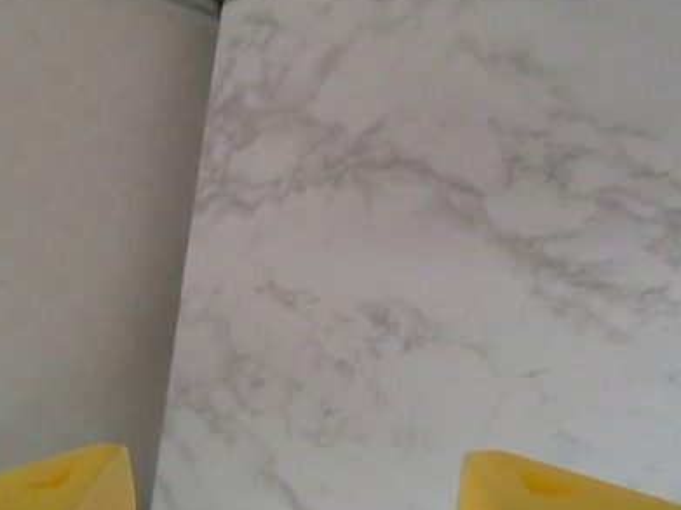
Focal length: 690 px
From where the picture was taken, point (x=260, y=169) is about 0.704 metres away.
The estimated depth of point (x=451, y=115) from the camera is 0.529 metres.
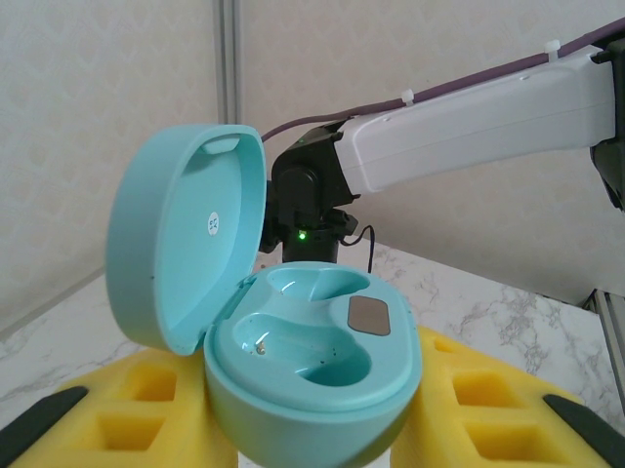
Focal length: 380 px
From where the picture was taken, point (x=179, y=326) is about 0.073 metres away.
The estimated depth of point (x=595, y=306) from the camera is 0.616 metres.
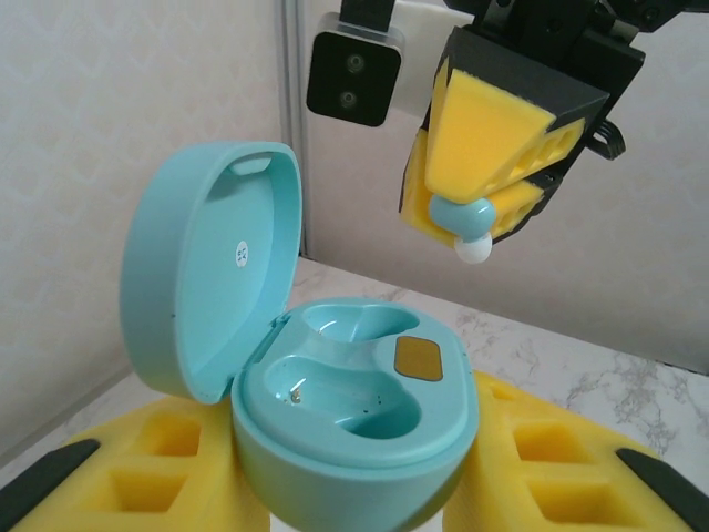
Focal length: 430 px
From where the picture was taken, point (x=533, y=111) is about 0.126 metres away.
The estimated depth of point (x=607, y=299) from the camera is 0.655 metres.
